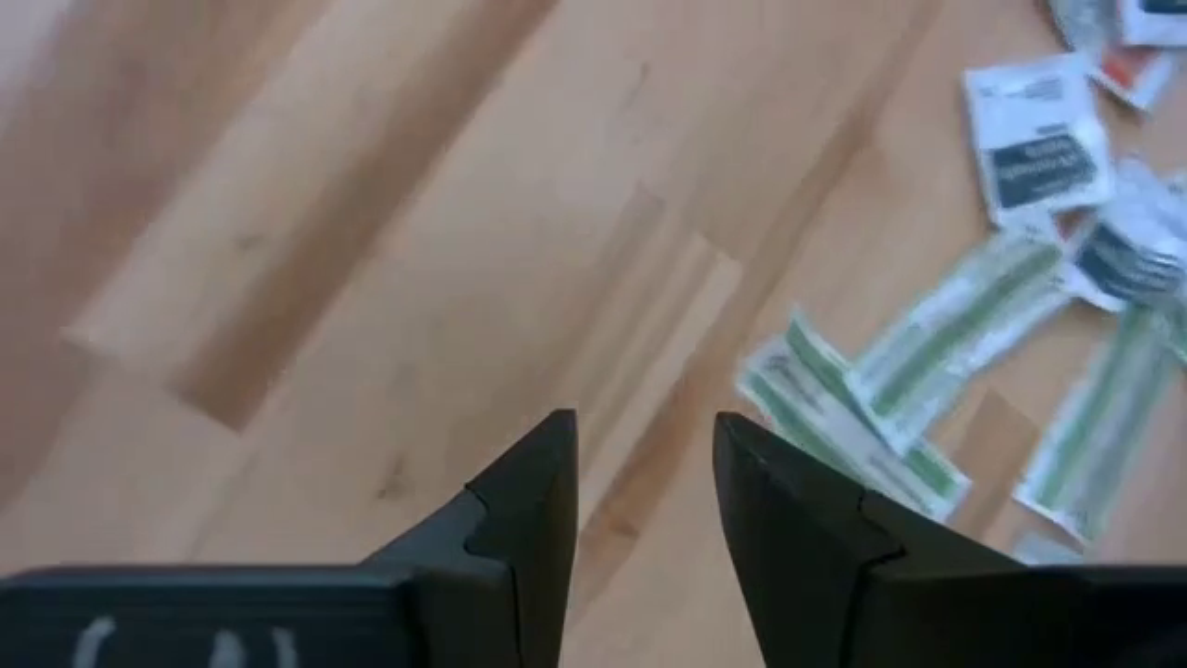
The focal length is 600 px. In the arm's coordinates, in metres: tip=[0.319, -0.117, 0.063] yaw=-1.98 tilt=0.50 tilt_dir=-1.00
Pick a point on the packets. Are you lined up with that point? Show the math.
Packets: at (872, 409)
Where the gripper would land: (576, 421)
Error right in the picture ≈ 0.091 m
Error up in the picture ≈ 0.001 m
Picture right, in the arm's axes = (cos(yaw), sin(yaw)) = (cos(-1.98), sin(-1.98)) = (-0.398, -0.917)
Picture up, in the arm's axes = (-sin(yaw), cos(yaw)) = (0.917, -0.398)
Move = error right × picture right + error up × picture up = 0.091 × (-0.398, -0.917) + 0.001 × (0.917, -0.398) = (-0.035, -0.084) m
Target = tip + move = (0.319, -0.117) + (-0.035, -0.084) = (0.284, -0.201) m
Length of the move = √((-0.035)² + (-0.084)²) = 0.091 m
Lined up (within 0.02 m)? 0.091 ≥ 0.02, so no
